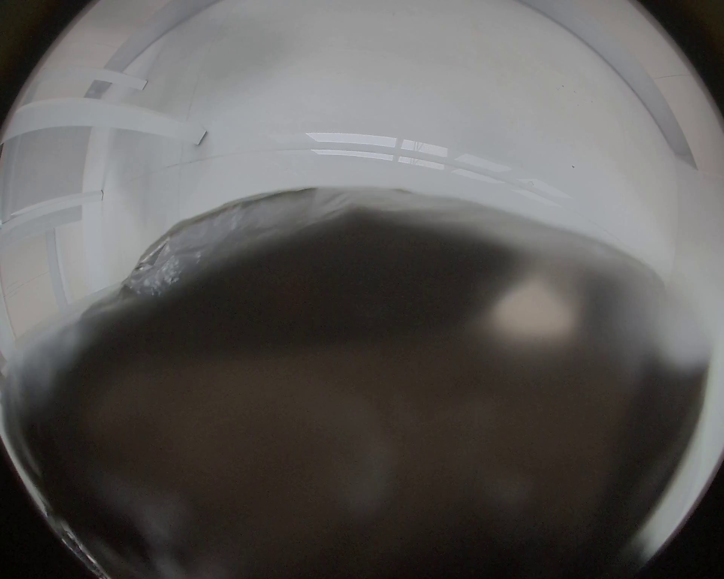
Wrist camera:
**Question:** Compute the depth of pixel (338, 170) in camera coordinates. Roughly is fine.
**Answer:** 26 centimeters

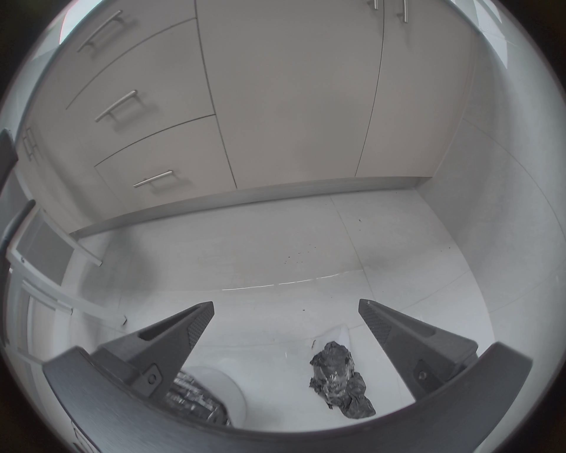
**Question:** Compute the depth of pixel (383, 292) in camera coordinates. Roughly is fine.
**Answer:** 34 centimeters

